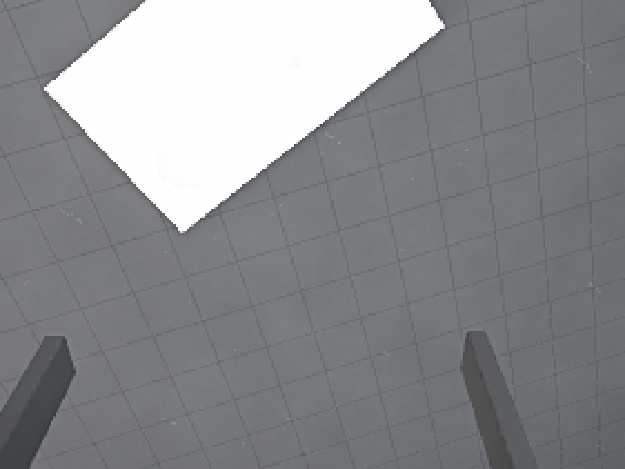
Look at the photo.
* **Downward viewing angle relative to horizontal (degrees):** 66
